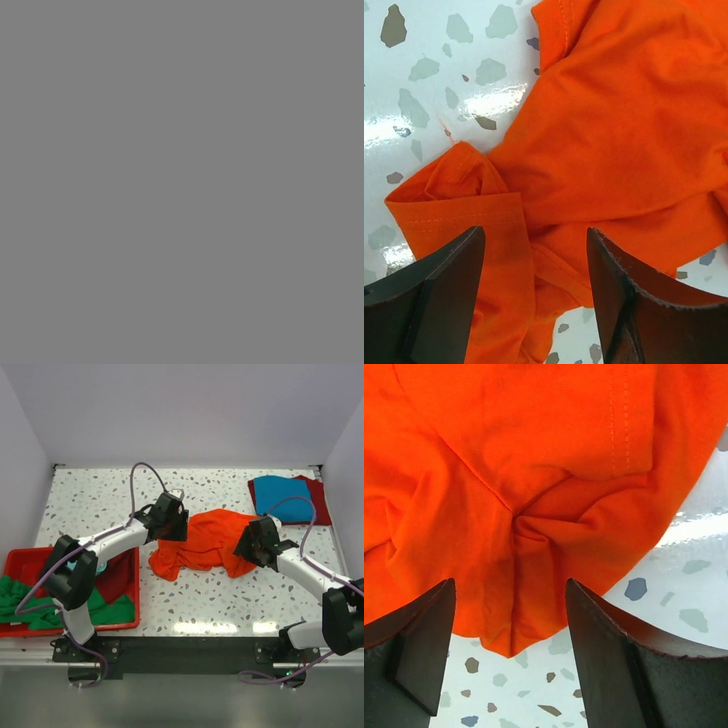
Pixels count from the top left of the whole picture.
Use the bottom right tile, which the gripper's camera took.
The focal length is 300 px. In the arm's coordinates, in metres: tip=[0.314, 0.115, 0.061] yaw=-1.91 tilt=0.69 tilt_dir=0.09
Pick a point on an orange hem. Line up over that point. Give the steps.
Orange hem: at (510, 614)
Where the gripper would land: (523, 571)
Gap right in the picture ≈ -0.009 m
Gap up in the picture ≈ -0.029 m
Picture right, in the arm's axes = (cos(yaw), sin(yaw)) = (cos(-1.91), sin(-1.91)) = (-0.333, -0.943)
Picture up, in the arm's axes = (-sin(yaw), cos(yaw)) = (0.943, -0.333)
Move = gap right × picture right + gap up × picture up = -0.009 × (-0.333, -0.943) + (-0.029) × (0.943, -0.333) = (-0.024, 0.018) m
Target = tip + move = (0.314, 0.115) + (-0.024, 0.018) = (0.290, 0.133) m
Length of the move = √((-0.024)² + 0.018²) = 0.030 m
Lined up before moving (within 0.02 m)? 0.030 ≥ 0.02, so no
